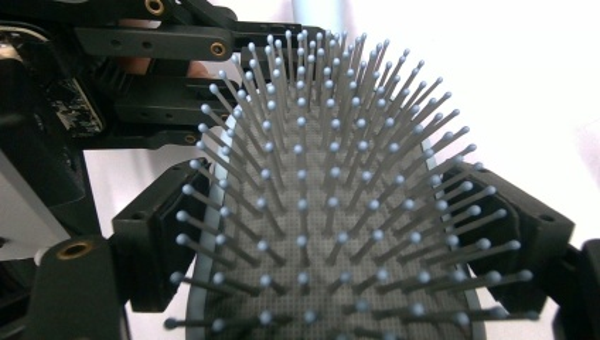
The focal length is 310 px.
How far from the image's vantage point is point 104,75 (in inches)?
4.85

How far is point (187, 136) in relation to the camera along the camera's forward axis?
0.145 meters

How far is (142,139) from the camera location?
141 mm

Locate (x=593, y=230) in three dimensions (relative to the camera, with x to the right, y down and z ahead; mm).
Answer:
(148, 30, 154)

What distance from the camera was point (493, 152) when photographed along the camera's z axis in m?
0.166

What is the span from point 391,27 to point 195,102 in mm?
128

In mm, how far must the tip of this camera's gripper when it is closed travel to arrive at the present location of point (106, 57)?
104

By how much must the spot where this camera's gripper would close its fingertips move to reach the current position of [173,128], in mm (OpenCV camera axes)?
(-67, -26, 30)

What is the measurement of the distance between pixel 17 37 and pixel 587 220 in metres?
0.251

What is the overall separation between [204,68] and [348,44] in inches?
3.48

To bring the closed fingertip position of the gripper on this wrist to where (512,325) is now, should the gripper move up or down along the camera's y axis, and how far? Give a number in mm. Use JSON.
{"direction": "down", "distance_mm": 67}

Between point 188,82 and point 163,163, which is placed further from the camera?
point 163,163

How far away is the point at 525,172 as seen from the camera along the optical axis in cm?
16.3

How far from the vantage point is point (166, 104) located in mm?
133

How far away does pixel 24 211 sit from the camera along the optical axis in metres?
0.103

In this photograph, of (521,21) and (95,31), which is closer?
(95,31)

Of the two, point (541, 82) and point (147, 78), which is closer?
point (147, 78)

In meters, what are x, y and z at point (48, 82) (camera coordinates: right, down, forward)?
(-0.090, -0.031, 0.110)

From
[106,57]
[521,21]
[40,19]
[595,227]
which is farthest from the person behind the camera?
[521,21]

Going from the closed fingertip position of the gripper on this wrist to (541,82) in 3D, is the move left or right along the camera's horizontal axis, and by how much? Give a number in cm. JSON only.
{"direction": "right", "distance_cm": 12.7}

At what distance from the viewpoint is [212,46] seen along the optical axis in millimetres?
112

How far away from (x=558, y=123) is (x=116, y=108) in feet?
0.725

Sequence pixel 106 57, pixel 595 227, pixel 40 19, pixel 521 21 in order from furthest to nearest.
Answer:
pixel 521 21 → pixel 595 227 → pixel 106 57 → pixel 40 19

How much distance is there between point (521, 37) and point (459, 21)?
36mm

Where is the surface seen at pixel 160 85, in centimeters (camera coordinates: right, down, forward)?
(-6.2, -3.8, 13.7)

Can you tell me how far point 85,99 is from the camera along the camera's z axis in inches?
4.64
